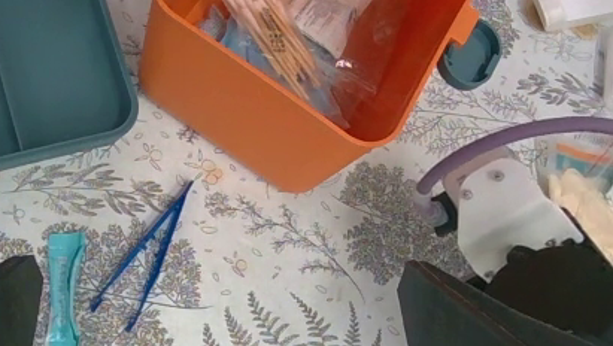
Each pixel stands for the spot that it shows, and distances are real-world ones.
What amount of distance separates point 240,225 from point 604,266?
0.745ft

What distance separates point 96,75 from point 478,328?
0.38 meters

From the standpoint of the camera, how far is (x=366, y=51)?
49.1 centimetres

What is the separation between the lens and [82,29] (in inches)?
17.14

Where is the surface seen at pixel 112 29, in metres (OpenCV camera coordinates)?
(-0.130, -0.096, 0.419)

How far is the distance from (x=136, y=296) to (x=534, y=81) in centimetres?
37.5

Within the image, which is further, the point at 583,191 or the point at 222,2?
the point at 583,191

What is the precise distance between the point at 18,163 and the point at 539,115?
0.41 metres

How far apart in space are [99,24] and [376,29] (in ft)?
0.68

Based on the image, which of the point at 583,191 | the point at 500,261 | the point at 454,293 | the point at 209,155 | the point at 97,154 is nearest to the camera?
the point at 454,293

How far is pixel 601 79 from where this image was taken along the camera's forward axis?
592mm

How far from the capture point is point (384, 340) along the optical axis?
0.45m

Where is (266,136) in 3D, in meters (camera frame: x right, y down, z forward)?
(-0.025, -0.022, 0.388)

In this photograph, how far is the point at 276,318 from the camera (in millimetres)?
428

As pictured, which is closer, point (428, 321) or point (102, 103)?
point (428, 321)

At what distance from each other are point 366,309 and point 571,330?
196 mm

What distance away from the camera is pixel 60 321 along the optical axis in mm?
374

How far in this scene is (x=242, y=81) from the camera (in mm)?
347

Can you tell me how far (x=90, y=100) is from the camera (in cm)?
42.3

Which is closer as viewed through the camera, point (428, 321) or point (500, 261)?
point (428, 321)

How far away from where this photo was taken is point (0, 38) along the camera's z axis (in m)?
0.41

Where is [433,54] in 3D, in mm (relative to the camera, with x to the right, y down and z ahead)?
(71, -68, 380)

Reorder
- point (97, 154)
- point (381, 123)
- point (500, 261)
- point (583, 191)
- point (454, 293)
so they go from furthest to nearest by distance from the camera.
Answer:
point (583, 191)
point (97, 154)
point (381, 123)
point (500, 261)
point (454, 293)
